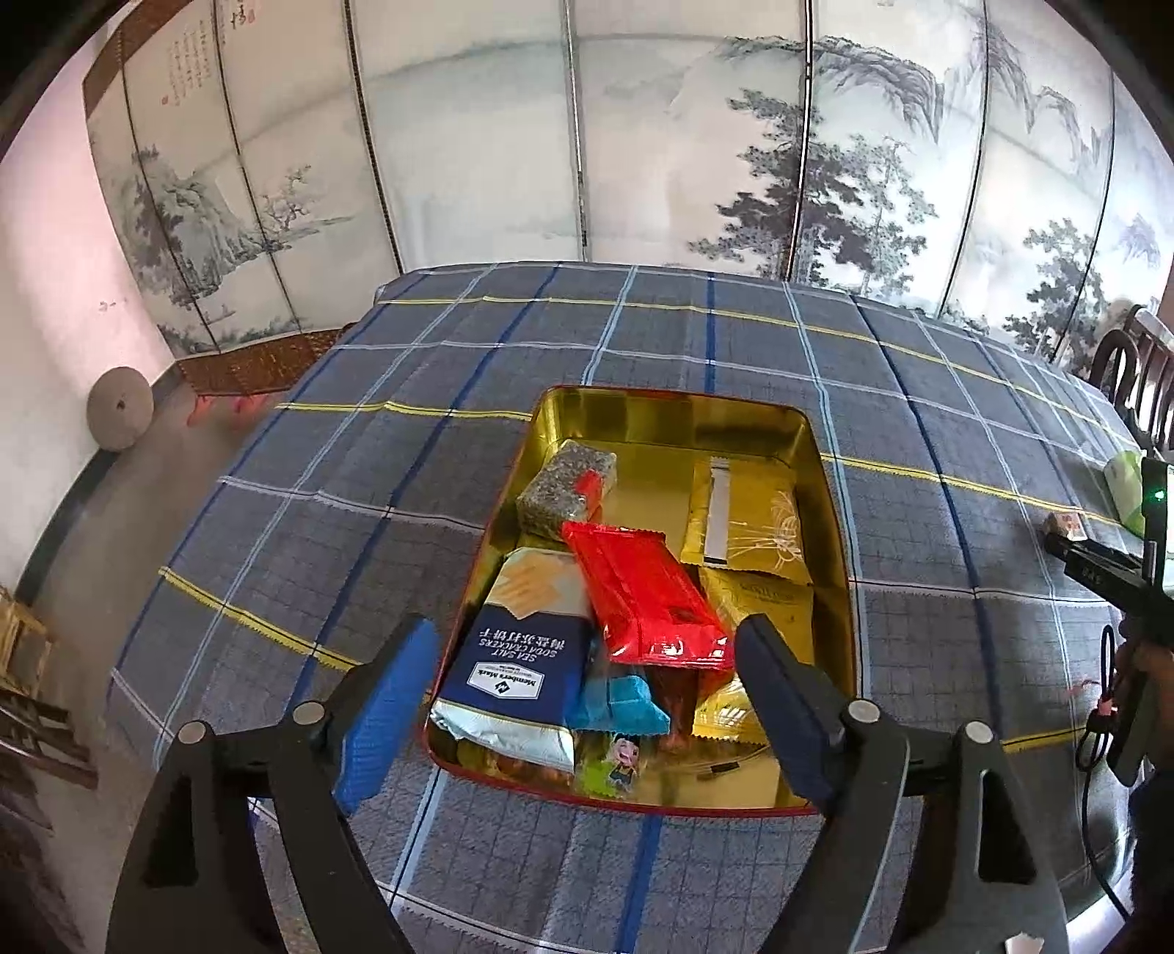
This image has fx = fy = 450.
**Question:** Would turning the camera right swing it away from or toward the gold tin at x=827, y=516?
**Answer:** toward

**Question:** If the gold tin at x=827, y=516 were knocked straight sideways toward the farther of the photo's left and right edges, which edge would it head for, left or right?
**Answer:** left

